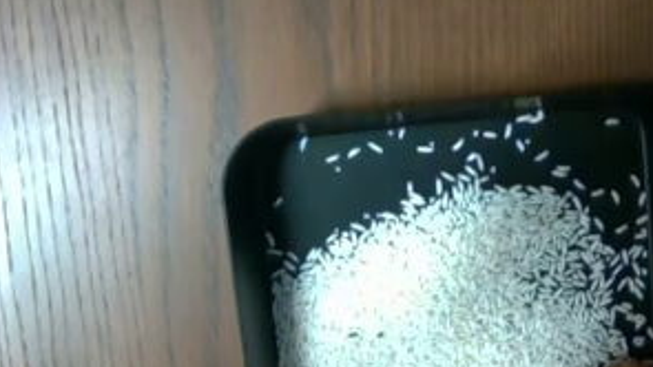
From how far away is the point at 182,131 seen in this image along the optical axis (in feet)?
0.980

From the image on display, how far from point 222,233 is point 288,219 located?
0.093 ft

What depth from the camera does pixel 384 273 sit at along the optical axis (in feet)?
1.001

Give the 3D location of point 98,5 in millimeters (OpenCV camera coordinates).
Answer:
(-89, -71, 292)

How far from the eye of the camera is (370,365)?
309mm

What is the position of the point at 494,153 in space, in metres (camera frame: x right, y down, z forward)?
(0.072, -0.013, 0.300)

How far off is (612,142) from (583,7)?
0.193 feet

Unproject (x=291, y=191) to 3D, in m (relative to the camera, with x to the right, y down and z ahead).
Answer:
(-0.014, 0.003, 0.301)

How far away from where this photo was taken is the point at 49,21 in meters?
0.292

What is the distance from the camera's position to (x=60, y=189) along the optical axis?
0.986 ft

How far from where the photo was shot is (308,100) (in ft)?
0.977

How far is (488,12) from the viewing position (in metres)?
0.295

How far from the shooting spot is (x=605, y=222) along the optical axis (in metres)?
0.304

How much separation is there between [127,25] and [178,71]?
0.027 meters

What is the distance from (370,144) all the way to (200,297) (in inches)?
3.78

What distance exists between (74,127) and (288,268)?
10.4cm

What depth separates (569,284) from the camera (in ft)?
1.007

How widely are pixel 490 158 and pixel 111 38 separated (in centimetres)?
16.2
